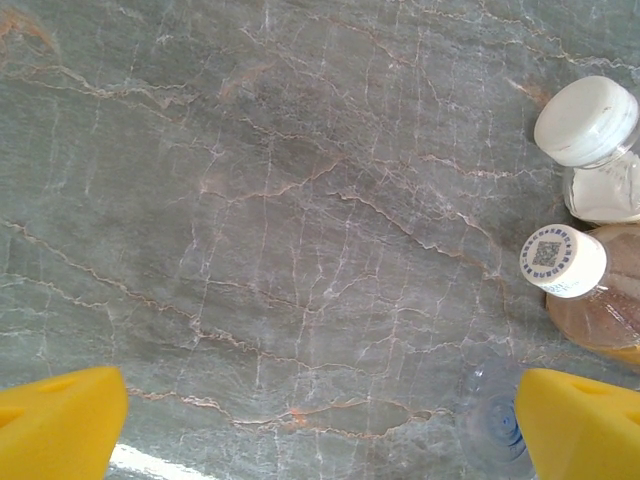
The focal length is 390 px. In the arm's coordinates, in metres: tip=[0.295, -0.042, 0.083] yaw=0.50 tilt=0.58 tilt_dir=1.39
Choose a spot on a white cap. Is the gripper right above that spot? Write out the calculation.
White cap: pixel (590, 117)
Going straight down, the gripper lands at: (252, 323)
Offset right in the image: about 0.148 m
Offset up in the image: about 0.087 m
Image right, in the arm's axes = (cos(yaw), sin(yaw)) = (cos(0.50), sin(0.50)) = (0.878, 0.479)
Image up, in the arm's axes = (-sin(yaw), cos(yaw)) = (-0.479, 0.878)
Move = offset right * image right + offset up * image up = 0.148 * (0.878, 0.479) + 0.087 * (-0.479, 0.878) = (0.088, 0.147) m
Goal = tip + move = (0.295, -0.042) + (0.088, 0.147) = (0.383, 0.105) m
Length of the move = sqrt(0.088^2 + 0.147^2) = 0.171 m
Lined up (within 0.02 m)? 0.171 >= 0.02, so no
